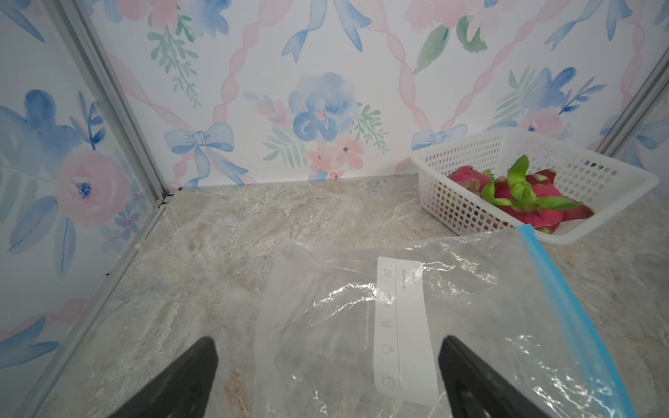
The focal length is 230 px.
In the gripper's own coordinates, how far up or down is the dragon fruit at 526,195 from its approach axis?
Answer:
You'd move 35 millimeters down.
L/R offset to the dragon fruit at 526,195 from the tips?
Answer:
264 millimeters right, more or less.
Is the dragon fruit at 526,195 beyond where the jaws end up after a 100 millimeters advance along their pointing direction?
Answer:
Yep.
